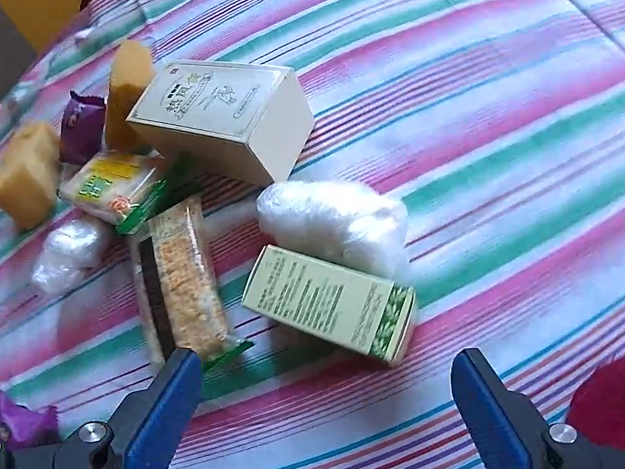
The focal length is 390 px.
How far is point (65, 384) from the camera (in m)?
0.21
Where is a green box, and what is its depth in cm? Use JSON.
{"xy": [329, 302], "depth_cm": 15.9}
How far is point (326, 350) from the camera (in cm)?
18.2
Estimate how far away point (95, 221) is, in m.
0.22
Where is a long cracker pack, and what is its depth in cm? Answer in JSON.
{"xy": [185, 283], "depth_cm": 18.7}
